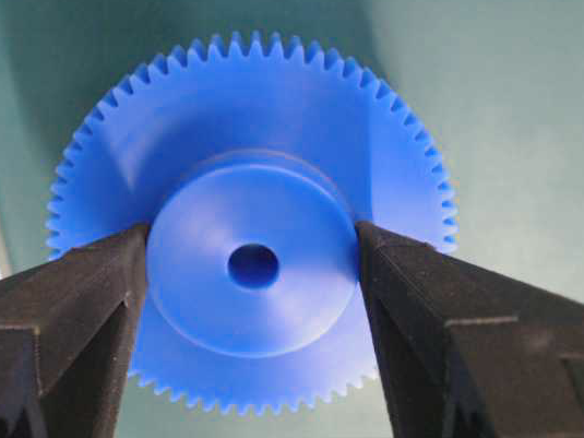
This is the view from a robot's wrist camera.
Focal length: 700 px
- When you look at this picture and think about how far things are from the camera, which would you say is nearer, point column 0, row 138 or point column 462, row 365? Format: JSON
- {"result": "point column 462, row 365"}
- How far apart, point to point, are point column 523, row 34 and point column 0, row 138? Answer in centimeters. Format: JSON
- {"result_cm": 15.1}
- From where this photo was taken, how far away is point column 523, row 34? Answer in centimeters. Format: JSON
- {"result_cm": 19.2}
- nearer the camera? point column 481, row 223 or point column 54, row 338
Format: JSON
- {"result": "point column 54, row 338"}
- Camera distance of point column 511, row 12? Answer in centimeters. Format: JSON
- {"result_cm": 18.9}
- What's the distance to point column 576, row 22 from the camera position? Answer in centimeters. Format: JSON
- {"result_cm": 19.1}
